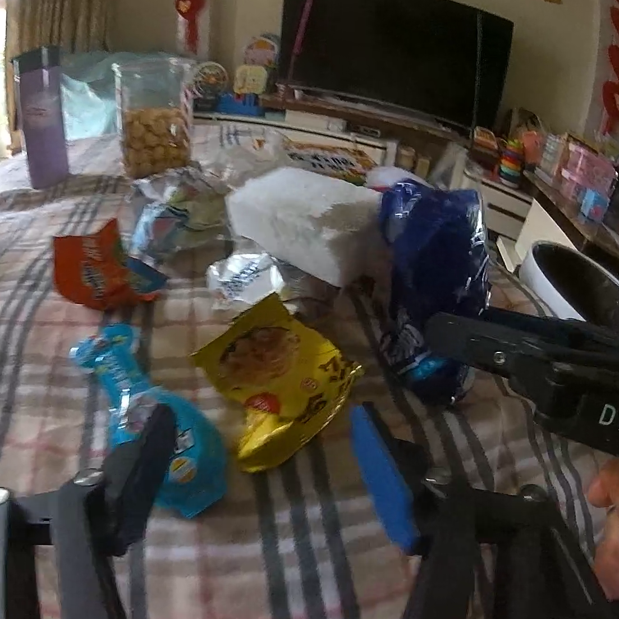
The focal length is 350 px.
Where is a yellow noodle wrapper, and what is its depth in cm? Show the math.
Position in the image: (292, 380)
Opposite edges: (228, 329), (315, 434)
Apparent size = √((315 - 228)² + (434 - 329)²) = 136 px
True size ≈ 4.8 cm
Distance = focal length × true size / apparent size = 350 × 4.8 / 136 = 12.4 cm
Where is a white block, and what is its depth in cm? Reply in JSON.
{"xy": [310, 220], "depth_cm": 13.1}
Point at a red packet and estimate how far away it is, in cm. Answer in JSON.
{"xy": [95, 274], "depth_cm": 14.8}
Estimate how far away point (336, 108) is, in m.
1.42
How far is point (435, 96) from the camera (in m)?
1.26
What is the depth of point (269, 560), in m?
0.09
